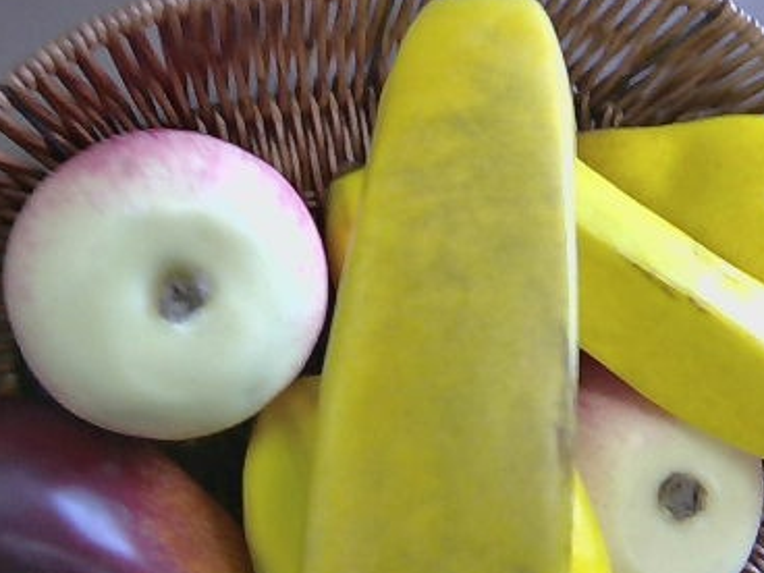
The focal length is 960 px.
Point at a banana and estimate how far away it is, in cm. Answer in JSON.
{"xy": [441, 490], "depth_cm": 12.0}
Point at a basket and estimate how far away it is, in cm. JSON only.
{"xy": [270, 61], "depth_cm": 27.8}
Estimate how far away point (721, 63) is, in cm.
30.5
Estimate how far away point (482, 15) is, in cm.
14.7
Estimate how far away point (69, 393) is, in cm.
23.2
